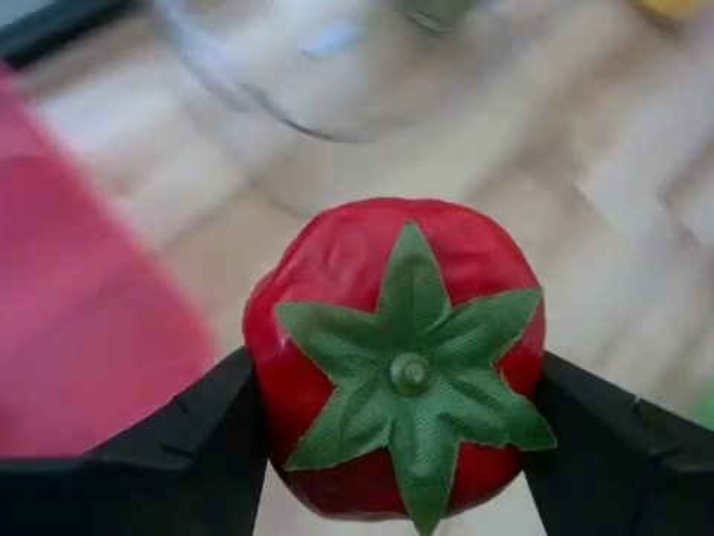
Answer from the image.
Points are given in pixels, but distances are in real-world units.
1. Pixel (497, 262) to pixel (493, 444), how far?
Roughly 0.030 m.
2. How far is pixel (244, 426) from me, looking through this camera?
Roughly 0.074 m.
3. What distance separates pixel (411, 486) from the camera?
Roughly 0.075 m.
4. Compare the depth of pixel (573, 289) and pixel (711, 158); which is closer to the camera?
Pixel (573, 289).
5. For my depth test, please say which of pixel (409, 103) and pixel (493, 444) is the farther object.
Pixel (409, 103).
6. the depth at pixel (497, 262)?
Roughly 0.082 m.
